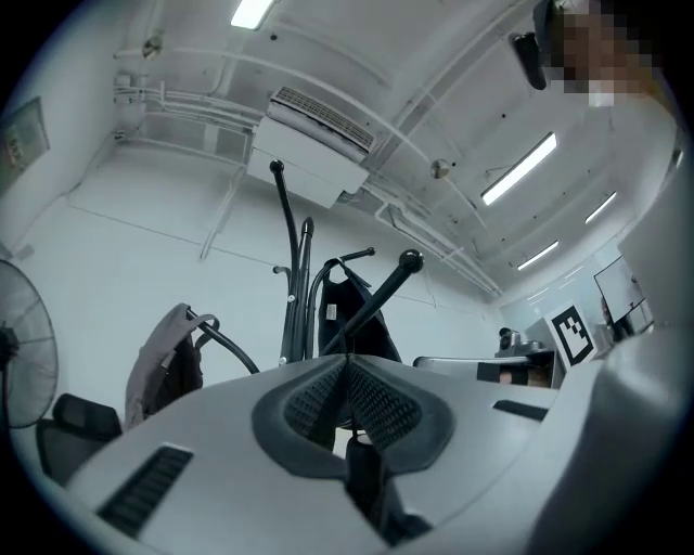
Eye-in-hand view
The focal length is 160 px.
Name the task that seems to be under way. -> Possibly hanging up or taking down a bag
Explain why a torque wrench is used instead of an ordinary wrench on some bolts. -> It lets you tighten a bolt to a set torque so that it is neither too loose nor too tight.
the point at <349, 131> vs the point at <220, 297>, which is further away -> point at <349, 131>
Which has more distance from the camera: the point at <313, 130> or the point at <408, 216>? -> point at <408, 216>
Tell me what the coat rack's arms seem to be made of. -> They look like black-coated metal, though smooth plastic is possible.
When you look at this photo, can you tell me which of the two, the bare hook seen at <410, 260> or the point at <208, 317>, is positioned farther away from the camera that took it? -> point at <208, 317>
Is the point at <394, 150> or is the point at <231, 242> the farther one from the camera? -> point at <394, 150>
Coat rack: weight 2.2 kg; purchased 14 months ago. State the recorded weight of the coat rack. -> 2.2 kg
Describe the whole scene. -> A wide-angle view from a gripper looks up at a black coat rack with bags hanging on it, in a room with white walls. A fan stands at the left, and an air conditioner, pipes and lit strip lights are overhead. At the right are a table with some items on it and a black-and-white square marker, and part of the upper right corner is pixelated.
